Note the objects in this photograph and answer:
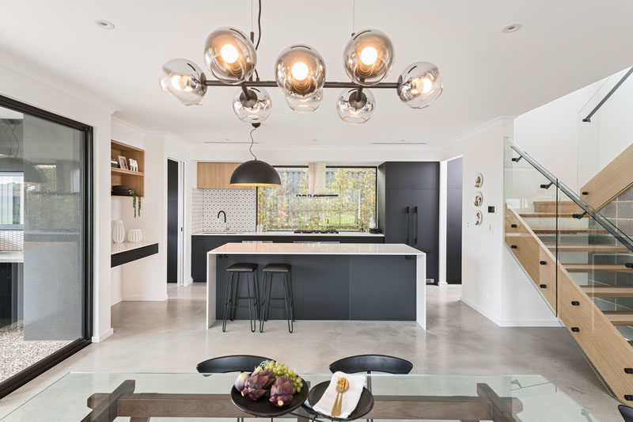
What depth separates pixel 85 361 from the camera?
11.0 ft

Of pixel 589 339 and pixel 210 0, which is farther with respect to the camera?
pixel 589 339

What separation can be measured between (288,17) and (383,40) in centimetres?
126

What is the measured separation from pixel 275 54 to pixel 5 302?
304 cm

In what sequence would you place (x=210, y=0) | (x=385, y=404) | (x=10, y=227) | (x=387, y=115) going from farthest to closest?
1. (x=387, y=115)
2. (x=10, y=227)
3. (x=210, y=0)
4. (x=385, y=404)

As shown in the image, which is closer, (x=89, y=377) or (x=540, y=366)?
(x=89, y=377)

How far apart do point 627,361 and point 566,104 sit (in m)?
3.92

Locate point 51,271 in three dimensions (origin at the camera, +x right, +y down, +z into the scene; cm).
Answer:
(-259, 59, 334)

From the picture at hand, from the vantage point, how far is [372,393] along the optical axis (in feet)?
4.87

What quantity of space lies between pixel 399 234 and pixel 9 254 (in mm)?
5855

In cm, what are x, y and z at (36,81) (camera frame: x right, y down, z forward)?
(-249, -115, 302)

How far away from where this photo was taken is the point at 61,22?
2.21 m

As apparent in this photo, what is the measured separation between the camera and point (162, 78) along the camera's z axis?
135cm

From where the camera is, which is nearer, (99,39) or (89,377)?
(89,377)

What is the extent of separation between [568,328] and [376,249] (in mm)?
2223

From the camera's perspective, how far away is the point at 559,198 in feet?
11.6

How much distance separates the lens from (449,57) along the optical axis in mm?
2703

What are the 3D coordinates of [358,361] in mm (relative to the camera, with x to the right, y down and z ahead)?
(241, 854, 1938)

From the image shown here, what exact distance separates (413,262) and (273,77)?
9.97 feet

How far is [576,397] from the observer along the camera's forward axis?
2.78 meters

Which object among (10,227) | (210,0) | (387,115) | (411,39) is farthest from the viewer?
(387,115)

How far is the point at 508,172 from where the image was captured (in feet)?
14.5

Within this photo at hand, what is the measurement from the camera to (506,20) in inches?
84.4
